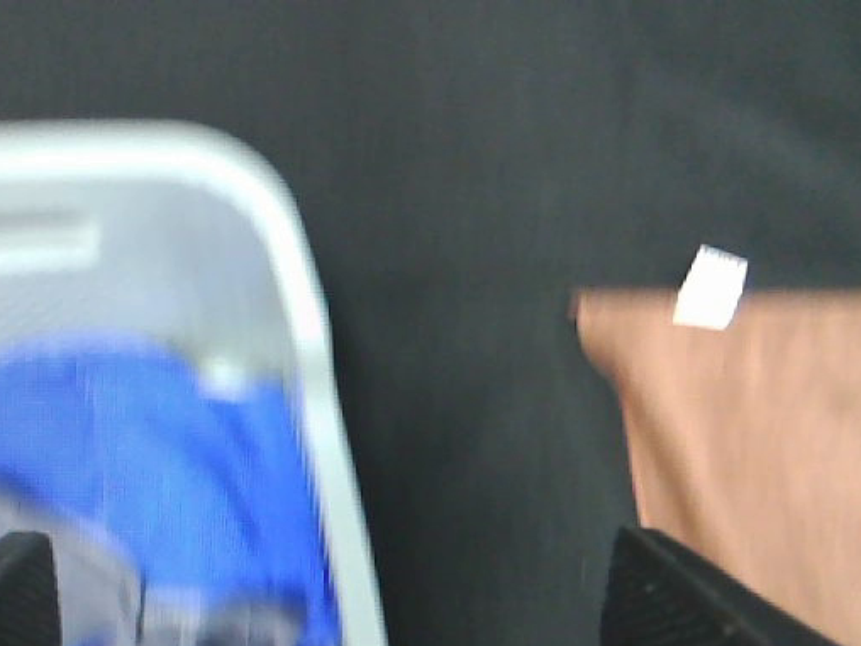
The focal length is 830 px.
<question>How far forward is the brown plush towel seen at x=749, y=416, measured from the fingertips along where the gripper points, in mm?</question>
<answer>290 mm</answer>
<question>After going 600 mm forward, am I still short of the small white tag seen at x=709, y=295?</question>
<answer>no</answer>
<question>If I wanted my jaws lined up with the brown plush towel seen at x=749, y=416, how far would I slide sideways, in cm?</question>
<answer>21.9 cm right</answer>
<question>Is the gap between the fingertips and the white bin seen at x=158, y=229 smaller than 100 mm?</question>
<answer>no</answer>
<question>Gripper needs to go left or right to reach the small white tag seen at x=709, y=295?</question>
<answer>right</answer>
